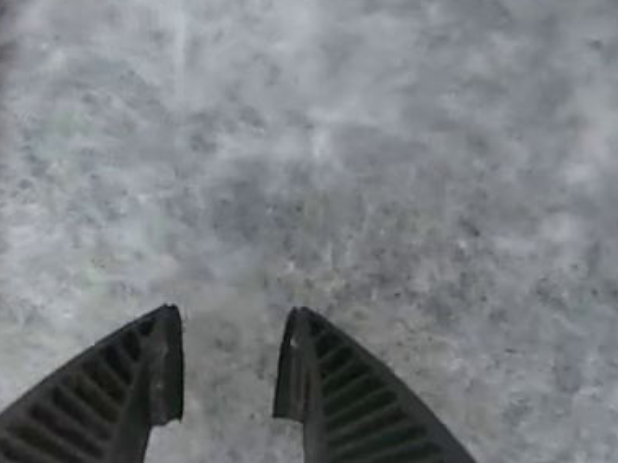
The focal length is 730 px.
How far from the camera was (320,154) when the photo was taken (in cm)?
13.4

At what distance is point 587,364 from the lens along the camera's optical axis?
15.2cm

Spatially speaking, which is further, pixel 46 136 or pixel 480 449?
pixel 480 449

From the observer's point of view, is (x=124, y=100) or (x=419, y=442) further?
(x=124, y=100)

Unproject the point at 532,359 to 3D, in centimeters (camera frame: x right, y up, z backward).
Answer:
(4.3, -2.5, -14.9)

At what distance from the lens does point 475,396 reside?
14.8cm

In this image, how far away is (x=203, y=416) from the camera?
0.450ft

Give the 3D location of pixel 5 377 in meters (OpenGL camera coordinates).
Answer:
(-0.055, -0.026, -0.129)

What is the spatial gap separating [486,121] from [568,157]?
0.018 meters

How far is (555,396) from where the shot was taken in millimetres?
152

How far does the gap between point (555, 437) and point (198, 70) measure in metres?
0.100

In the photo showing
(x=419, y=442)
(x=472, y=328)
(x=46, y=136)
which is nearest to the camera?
(x=419, y=442)

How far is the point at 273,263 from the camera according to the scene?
5.34 inches

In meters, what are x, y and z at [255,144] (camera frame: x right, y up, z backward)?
(-0.010, 0.016, -0.132)

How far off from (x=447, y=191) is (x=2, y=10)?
3.37 inches

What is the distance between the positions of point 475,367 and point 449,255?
0.91 inches

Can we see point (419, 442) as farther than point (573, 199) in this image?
No

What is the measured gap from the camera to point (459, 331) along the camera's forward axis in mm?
145

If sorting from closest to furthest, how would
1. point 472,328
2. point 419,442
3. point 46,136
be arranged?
1. point 419,442
2. point 46,136
3. point 472,328

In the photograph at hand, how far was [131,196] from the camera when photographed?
0.129 metres

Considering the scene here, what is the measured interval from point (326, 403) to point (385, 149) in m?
0.051

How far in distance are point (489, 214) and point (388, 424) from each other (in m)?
0.056

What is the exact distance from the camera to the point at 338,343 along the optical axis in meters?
0.121
